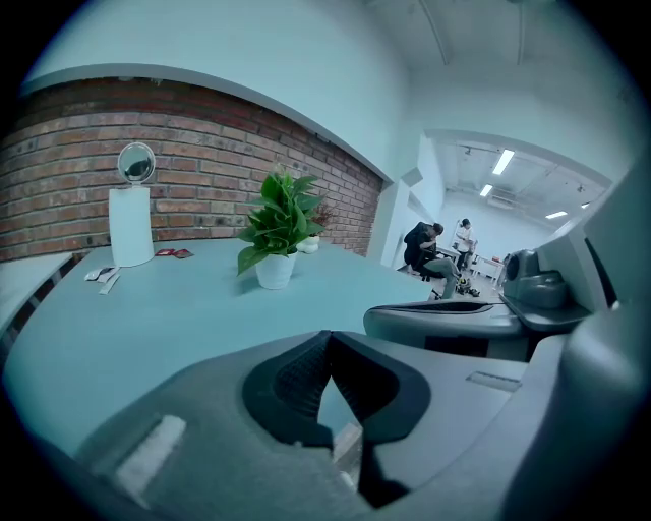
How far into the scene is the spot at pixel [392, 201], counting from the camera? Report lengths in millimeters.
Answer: It's roughly 1519 millimeters from the lens.
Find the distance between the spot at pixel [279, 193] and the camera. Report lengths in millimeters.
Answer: Maybe 281 millimeters.
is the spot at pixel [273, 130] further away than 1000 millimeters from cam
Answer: No
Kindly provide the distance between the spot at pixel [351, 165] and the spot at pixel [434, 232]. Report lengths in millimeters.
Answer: Around 1839 millimeters, point to point.
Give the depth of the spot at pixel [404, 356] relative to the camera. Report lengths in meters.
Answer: Depth: 0.066 meters.
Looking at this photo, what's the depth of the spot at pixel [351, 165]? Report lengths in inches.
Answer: Approximately 43.5 inches.
